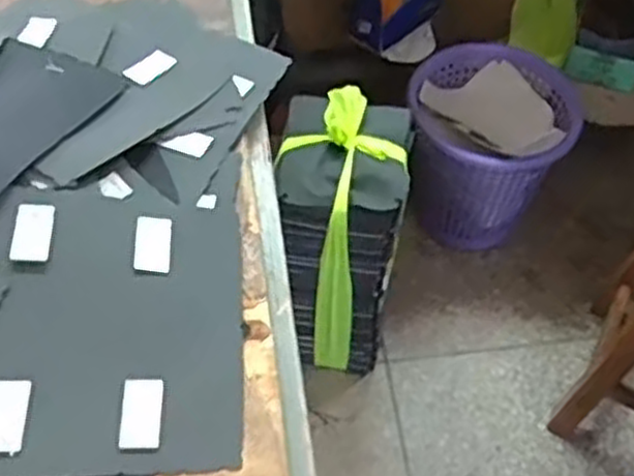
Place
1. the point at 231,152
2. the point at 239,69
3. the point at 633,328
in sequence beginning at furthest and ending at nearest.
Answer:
1. the point at 633,328
2. the point at 239,69
3. the point at 231,152

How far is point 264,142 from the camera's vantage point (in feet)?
1.896

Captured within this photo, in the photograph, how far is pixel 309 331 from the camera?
1.249 meters

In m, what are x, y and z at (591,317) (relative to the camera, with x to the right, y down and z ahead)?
(0.484, 0.140, 1.404)

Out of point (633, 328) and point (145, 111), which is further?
point (633, 328)

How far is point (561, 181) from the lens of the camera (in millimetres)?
1613

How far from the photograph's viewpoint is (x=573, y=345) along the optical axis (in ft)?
4.521

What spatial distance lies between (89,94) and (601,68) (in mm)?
1203

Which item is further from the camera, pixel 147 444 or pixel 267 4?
pixel 267 4

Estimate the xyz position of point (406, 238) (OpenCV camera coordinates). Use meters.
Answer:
(0.170, 0.001, 1.507)

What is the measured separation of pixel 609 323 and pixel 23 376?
1.111m

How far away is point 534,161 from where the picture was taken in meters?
1.249

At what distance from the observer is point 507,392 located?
1.330 meters

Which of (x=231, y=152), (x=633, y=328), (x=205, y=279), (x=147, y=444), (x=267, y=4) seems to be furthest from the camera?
(x=267, y=4)

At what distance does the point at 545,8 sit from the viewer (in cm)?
177.1

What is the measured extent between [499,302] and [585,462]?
1.022 ft

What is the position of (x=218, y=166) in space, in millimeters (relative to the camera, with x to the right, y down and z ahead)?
(-66, -48, 535)

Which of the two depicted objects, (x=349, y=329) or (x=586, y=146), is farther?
(x=586, y=146)

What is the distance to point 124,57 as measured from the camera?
59.9cm

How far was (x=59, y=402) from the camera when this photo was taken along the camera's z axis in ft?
1.395

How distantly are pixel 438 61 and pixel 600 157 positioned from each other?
37.2cm

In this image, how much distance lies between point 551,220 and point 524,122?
10.53 inches

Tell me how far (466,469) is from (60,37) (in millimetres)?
930
